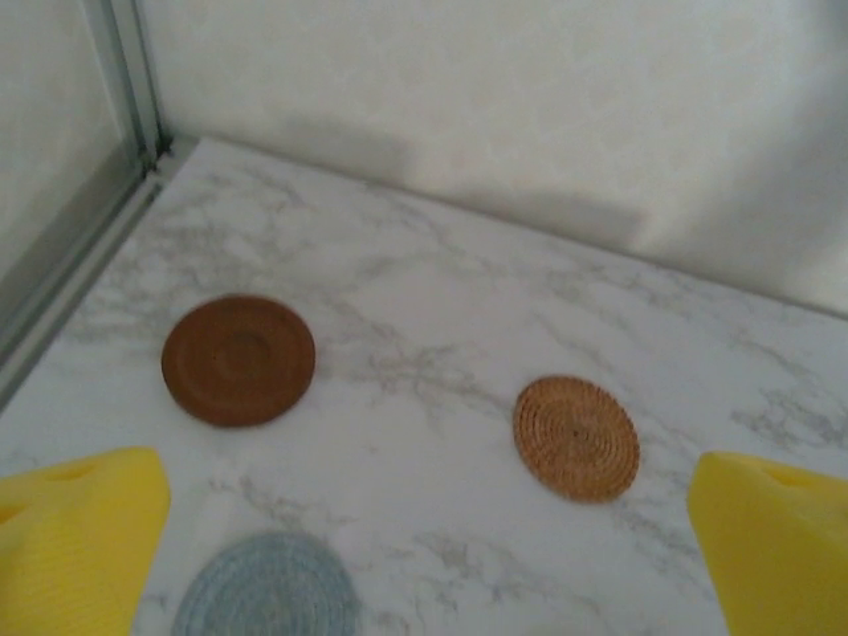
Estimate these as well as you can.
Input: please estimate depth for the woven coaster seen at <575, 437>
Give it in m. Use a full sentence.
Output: The woven coaster seen at <575, 437> lies at roughly 0.412 metres from the camera.
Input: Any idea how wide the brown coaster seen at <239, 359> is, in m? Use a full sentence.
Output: To fit around the brown coaster seen at <239, 359>, the fingers should spread 0.108 metres.
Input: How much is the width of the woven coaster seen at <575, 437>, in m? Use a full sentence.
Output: Edge to edge, the woven coaster seen at <575, 437> spans 0.107 metres.
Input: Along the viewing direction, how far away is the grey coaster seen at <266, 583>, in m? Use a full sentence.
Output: The grey coaster seen at <266, 583> appears at a camera distance of 0.309 metres.
